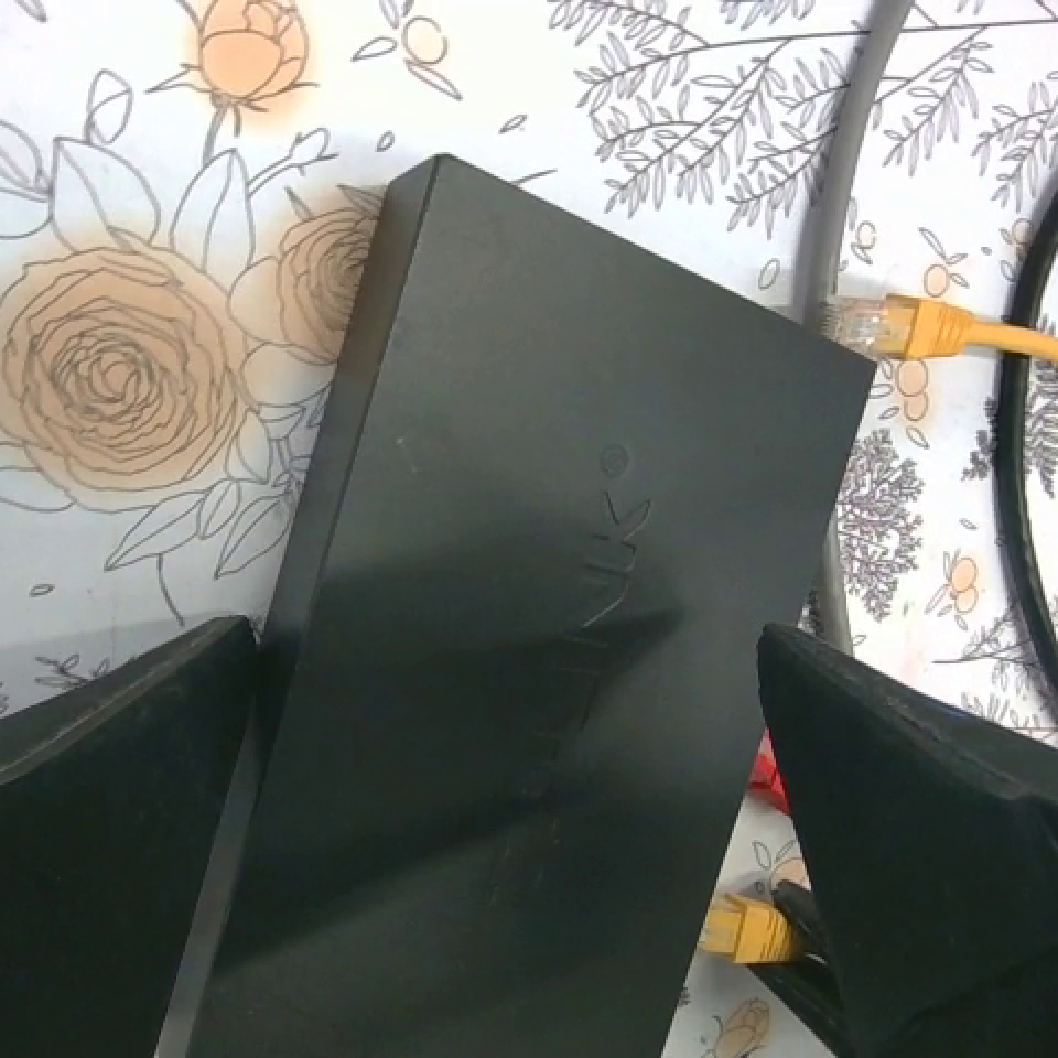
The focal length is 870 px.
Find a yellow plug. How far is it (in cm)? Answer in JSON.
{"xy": [746, 931], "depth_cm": 19.8}
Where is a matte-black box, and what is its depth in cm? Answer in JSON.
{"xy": [580, 457], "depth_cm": 14.8}
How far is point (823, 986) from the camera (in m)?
0.198
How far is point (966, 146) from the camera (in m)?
0.208
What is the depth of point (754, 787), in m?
0.215
